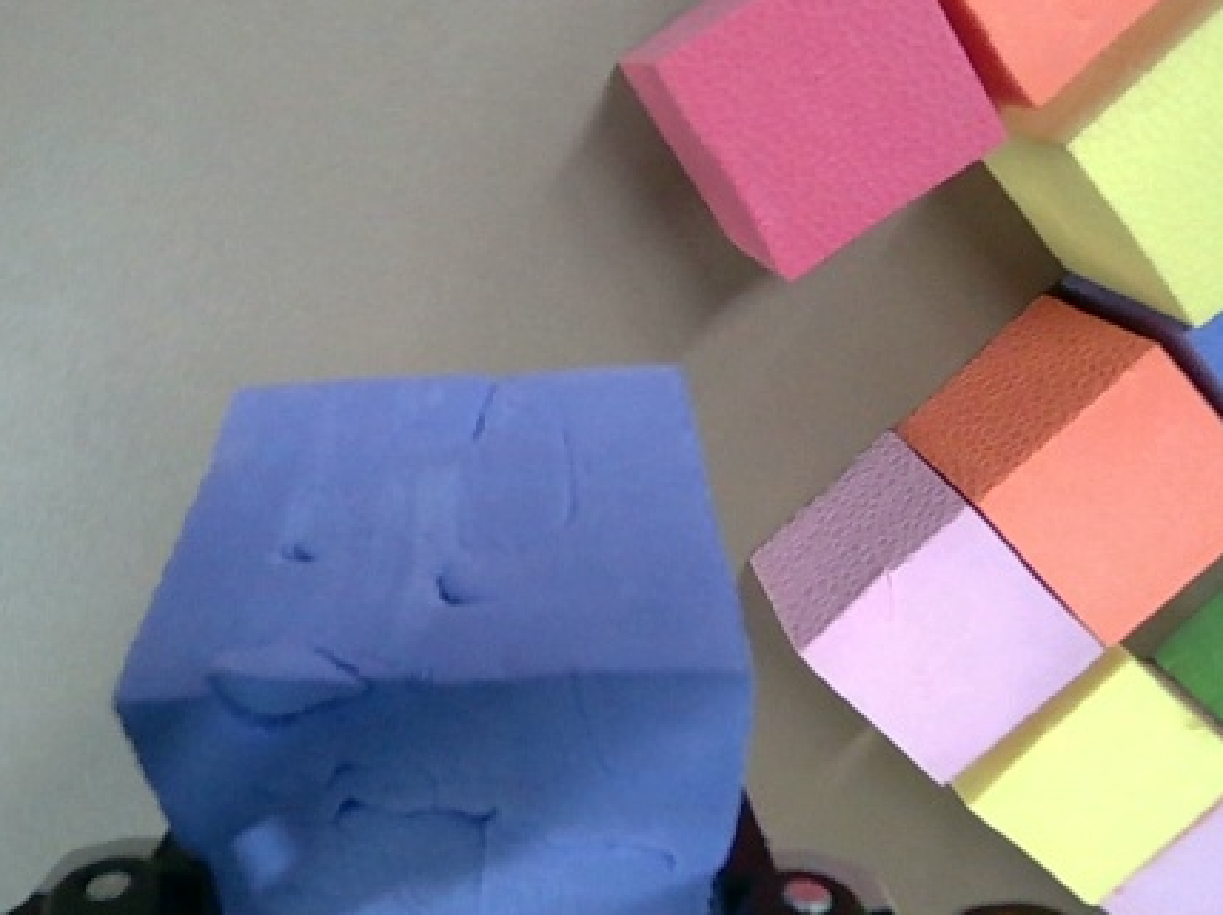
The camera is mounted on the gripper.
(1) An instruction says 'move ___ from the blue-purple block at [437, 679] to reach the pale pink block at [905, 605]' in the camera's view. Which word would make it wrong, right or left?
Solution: left
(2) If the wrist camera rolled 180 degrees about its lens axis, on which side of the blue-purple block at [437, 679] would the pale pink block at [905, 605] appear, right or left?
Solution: left
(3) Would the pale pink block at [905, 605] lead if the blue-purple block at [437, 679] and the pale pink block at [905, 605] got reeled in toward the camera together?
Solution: no
